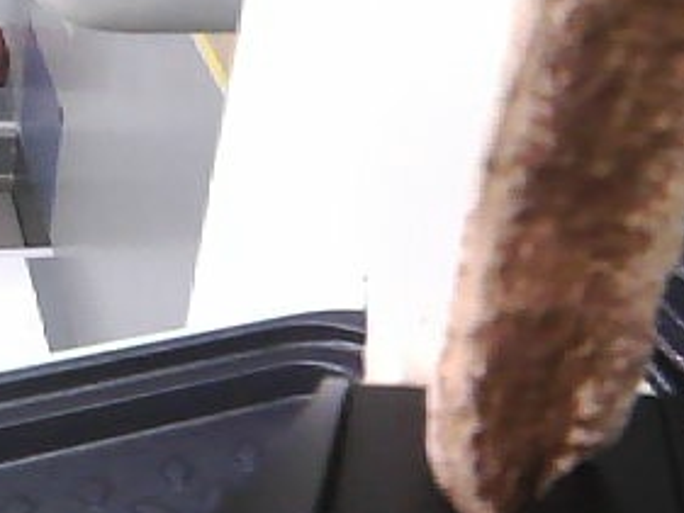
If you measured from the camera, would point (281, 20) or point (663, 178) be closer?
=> point (663, 178)
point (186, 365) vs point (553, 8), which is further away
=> point (186, 365)
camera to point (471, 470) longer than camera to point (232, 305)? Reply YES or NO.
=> NO
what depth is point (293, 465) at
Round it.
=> about 10 centimetres
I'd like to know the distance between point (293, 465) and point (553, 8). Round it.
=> about 4 centimetres
